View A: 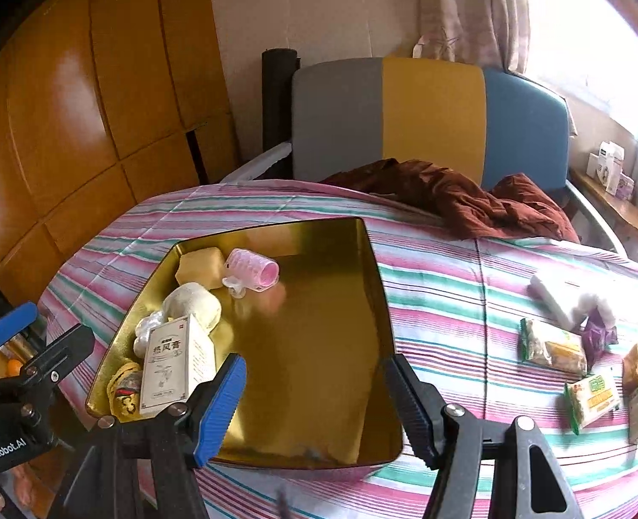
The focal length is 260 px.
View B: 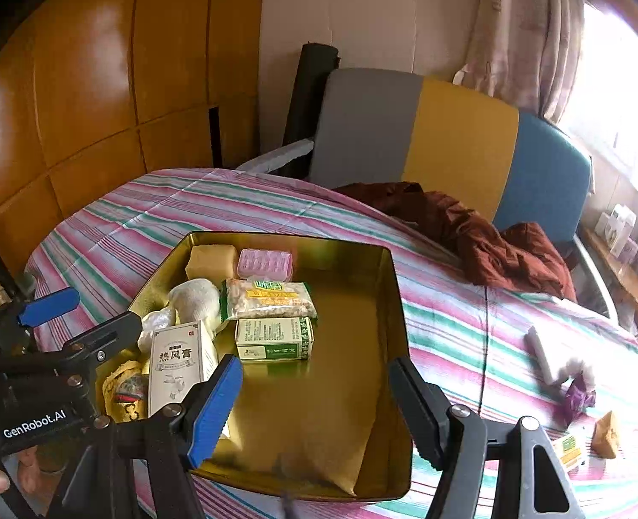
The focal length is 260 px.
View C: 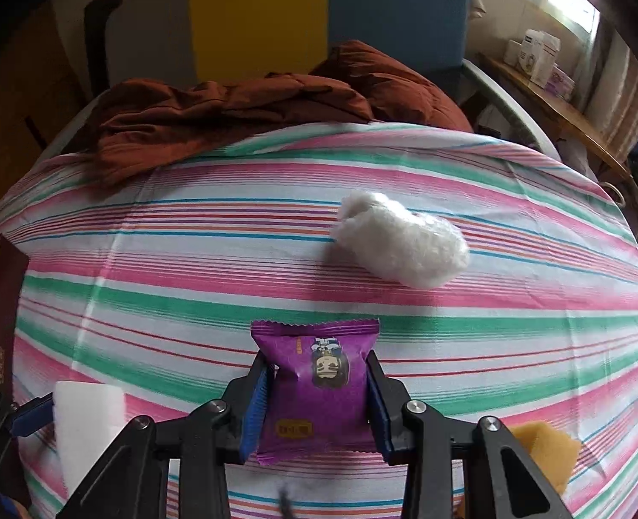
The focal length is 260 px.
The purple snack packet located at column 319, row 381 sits 3.3 inches from the camera.
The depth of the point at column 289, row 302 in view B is 10.4 inches.
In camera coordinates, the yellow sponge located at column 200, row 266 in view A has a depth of 12.4 inches.
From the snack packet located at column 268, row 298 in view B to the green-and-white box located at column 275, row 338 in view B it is 1.9 inches.
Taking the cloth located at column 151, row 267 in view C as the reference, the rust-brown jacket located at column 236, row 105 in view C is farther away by 1.1 inches.
